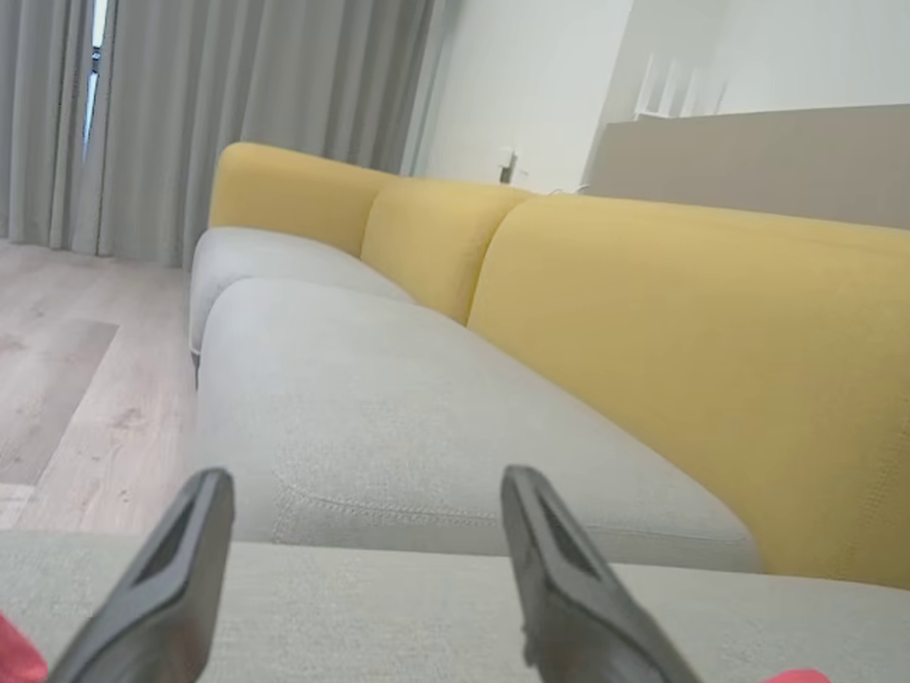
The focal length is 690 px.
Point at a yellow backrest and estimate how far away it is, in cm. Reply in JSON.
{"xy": [863, 370], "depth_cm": 69.6}
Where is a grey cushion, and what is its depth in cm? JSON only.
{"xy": [370, 413], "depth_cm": 72.7}
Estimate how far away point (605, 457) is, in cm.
77.9
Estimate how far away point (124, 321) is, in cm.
226.2
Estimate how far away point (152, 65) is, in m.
3.099
